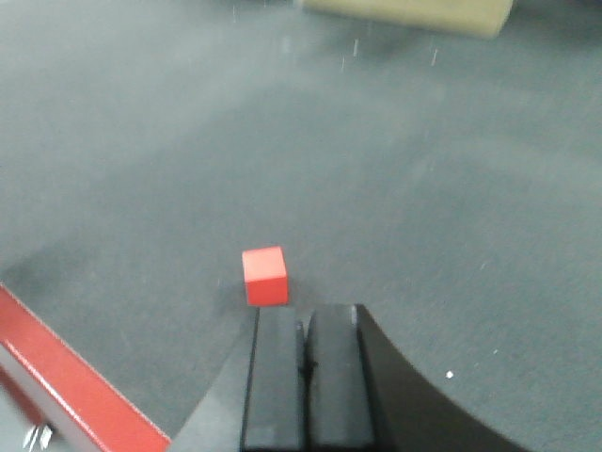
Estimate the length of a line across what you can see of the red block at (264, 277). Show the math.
Physical size ~ 3.7 cm
Edge pixels: (243, 280), (287, 274)
Size in pixels = sqrt((287 - 243)**2 + (280 - 274)**2) = 44 px
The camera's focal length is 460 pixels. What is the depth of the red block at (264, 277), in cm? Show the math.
Distance = focal length * physical size / size in pixels = 460 * 3.7 / 44 = 38.7 cm
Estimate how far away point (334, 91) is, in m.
0.82
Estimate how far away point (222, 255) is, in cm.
46.7
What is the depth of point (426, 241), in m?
0.48
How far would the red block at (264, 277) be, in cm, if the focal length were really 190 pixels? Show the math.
Distance = focal length * physical size / size in pixels = 190 * 3.7 / 44 = 16.0 cm
